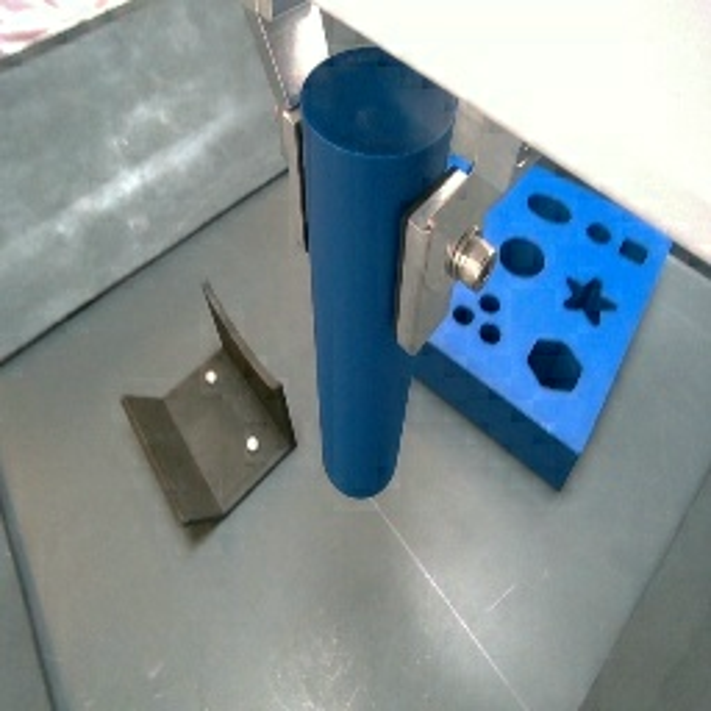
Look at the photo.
(1) What's the range from the camera to the board at x=526, y=315 (millimeters)?
Solution: around 380mm
(2) How far away from the viewer does the spot at pixel x=495, y=48 sit (millimeters)?
Solution: around 68mm
(3) Who's closer to the camera, the spot at pixel x=212, y=37 or the spot at pixel x=504, y=440?
Solution: the spot at pixel x=504, y=440
